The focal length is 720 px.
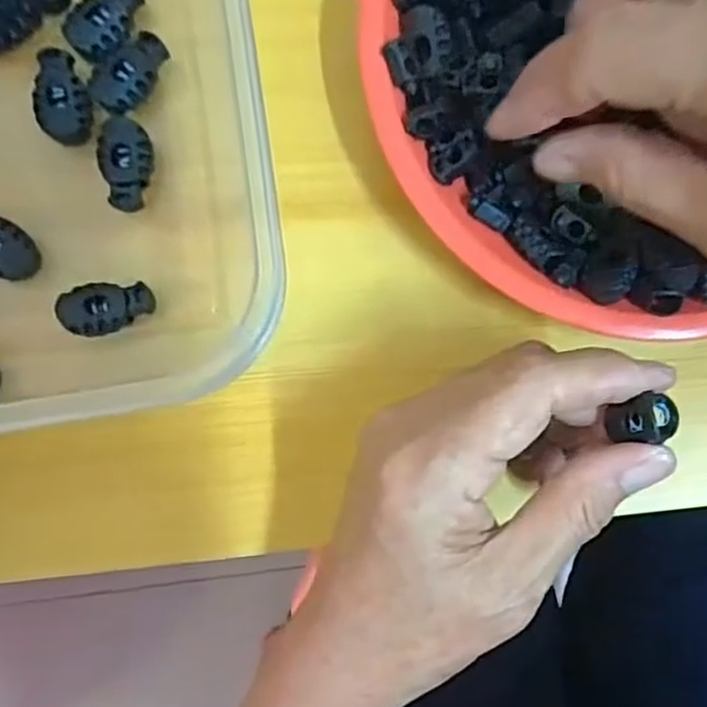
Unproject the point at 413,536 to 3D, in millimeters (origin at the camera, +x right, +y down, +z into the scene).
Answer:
(16, 49, 186)

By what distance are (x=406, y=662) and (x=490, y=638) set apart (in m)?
0.026

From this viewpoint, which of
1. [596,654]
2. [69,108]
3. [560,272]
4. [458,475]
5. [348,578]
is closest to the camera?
[458,475]

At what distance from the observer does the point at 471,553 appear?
192 mm

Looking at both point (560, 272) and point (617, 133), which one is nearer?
point (617, 133)

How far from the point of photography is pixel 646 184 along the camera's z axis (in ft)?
0.614

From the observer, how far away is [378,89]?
245 millimetres

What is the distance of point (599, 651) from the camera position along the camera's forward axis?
0.370 metres

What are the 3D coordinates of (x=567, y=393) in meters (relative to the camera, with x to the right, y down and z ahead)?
(0.058, 0.011, 0.187)

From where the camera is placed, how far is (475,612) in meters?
0.191

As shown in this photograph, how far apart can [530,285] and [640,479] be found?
7.7 cm

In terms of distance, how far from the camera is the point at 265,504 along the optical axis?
0.259 metres

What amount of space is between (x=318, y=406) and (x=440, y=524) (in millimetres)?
89

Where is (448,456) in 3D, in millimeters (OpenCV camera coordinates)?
(25, 27, 184)

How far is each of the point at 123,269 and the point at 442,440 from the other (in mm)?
138

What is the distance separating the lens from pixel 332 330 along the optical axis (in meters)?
0.264

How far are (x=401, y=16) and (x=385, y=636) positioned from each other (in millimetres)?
199

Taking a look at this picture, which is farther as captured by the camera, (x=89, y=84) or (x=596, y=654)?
(x=596, y=654)

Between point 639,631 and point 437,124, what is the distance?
0.299 m

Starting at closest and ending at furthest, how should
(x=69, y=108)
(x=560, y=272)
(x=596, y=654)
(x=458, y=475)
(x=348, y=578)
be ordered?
1. (x=458, y=475)
2. (x=348, y=578)
3. (x=560, y=272)
4. (x=69, y=108)
5. (x=596, y=654)

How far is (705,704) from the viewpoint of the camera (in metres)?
0.358

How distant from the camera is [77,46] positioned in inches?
10.48

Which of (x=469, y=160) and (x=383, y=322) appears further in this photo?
(x=383, y=322)
